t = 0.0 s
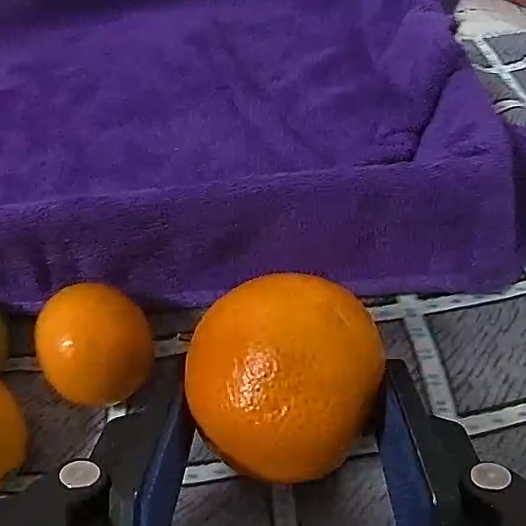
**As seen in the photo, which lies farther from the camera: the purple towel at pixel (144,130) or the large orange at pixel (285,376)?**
purple towel

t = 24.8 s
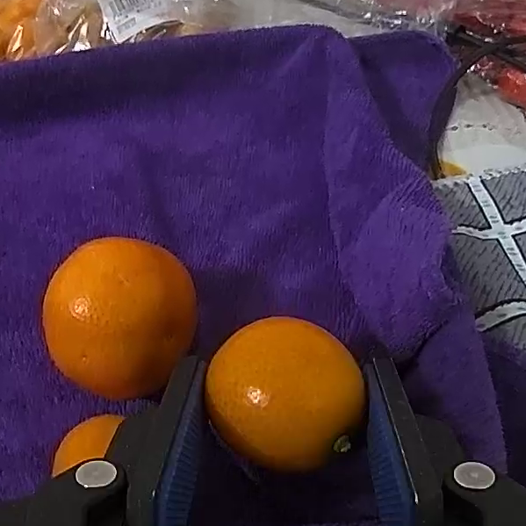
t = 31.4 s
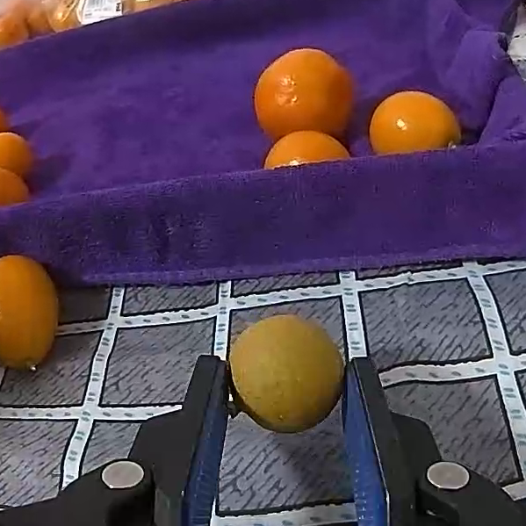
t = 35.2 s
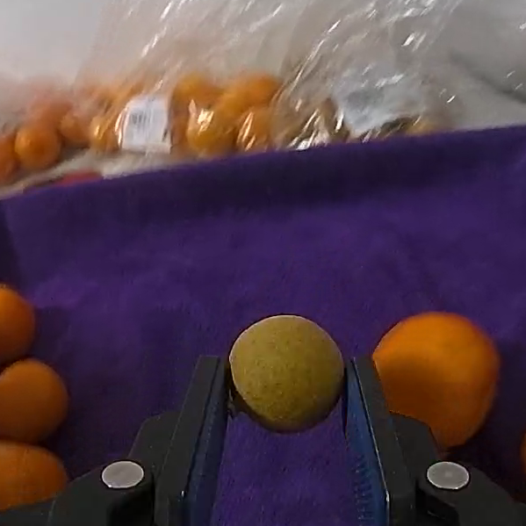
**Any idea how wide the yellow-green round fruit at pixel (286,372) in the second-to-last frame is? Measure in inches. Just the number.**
1.0

